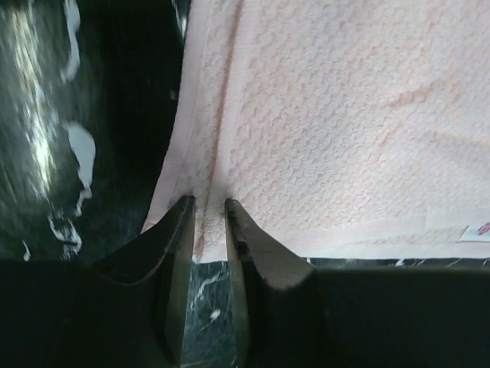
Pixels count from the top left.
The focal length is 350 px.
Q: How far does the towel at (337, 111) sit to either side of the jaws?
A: Right by 2.1 in.
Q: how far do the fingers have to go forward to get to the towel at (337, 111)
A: Approx. 1.0 in.
